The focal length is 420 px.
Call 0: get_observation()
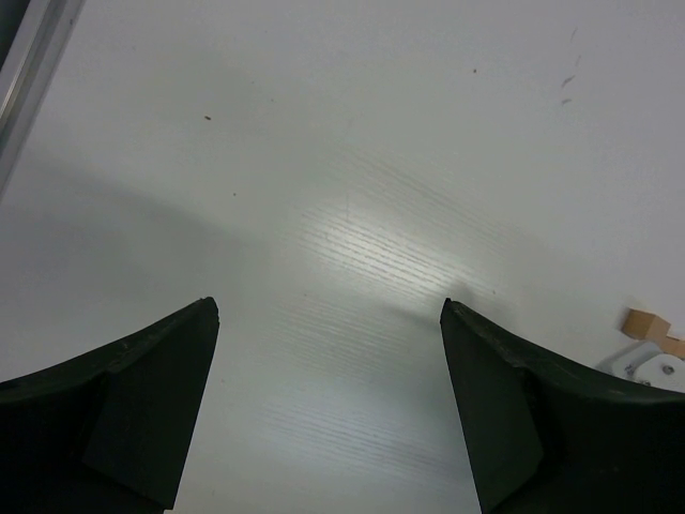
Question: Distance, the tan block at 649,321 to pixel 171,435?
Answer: Roughly 435 mm.

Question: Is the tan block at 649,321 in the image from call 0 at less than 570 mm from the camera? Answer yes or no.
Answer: Yes.

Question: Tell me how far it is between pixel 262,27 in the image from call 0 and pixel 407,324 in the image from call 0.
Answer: Roughly 246 mm.

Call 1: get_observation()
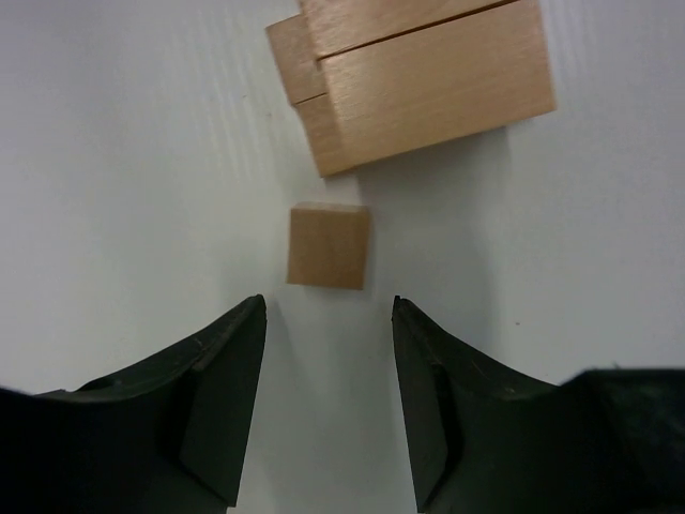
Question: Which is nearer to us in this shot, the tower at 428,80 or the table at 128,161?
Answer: The tower.

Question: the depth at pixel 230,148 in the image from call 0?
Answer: Roughly 291 mm.

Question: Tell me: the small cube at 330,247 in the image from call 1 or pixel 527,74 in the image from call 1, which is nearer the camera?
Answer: Pixel 527,74 in the image from call 1.

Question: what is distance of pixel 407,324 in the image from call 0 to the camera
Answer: Roughly 343 mm.

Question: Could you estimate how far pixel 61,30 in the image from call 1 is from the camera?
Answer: Roughly 142 mm.

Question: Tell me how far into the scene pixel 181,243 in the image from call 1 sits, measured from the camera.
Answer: Roughly 156 mm.

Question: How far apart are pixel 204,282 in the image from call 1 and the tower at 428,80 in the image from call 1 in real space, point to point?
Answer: Roughly 109 mm.

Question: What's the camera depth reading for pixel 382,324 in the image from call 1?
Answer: Roughly 160 mm.

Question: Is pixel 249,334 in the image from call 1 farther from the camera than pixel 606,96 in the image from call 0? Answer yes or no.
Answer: No.

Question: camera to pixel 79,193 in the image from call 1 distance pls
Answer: Roughly 154 mm.

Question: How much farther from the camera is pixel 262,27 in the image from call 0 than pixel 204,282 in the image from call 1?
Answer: 130 mm.

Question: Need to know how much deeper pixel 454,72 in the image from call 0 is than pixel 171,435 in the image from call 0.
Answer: Roughly 221 mm.

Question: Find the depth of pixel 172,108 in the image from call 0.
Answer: Roughly 278 mm.

